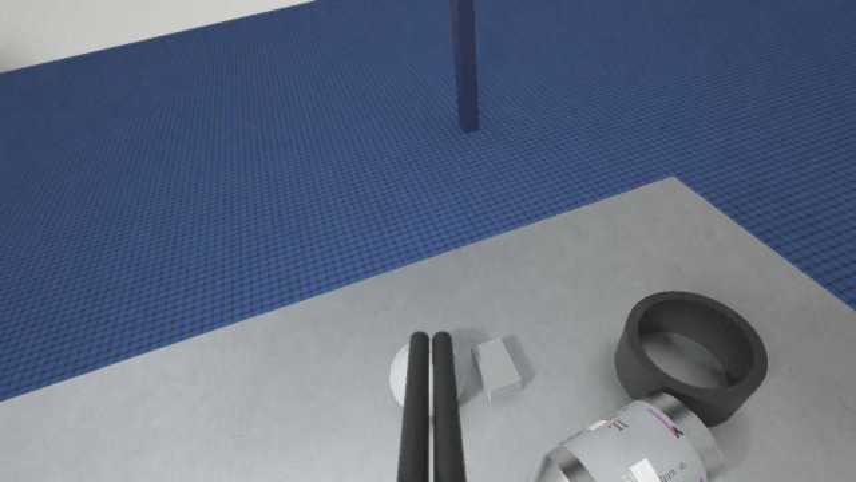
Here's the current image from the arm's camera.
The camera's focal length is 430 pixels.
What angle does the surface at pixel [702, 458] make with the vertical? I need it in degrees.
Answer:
~52 degrees.
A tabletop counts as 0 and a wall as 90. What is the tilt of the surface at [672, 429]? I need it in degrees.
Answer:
~1 degree.
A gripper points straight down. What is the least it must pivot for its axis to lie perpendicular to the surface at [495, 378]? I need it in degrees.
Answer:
~0 degrees.
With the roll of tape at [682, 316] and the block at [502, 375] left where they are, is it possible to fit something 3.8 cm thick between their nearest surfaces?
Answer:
Yes.
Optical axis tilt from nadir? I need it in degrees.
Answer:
~45 degrees.
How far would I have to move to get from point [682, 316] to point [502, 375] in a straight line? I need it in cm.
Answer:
~16.0 cm.
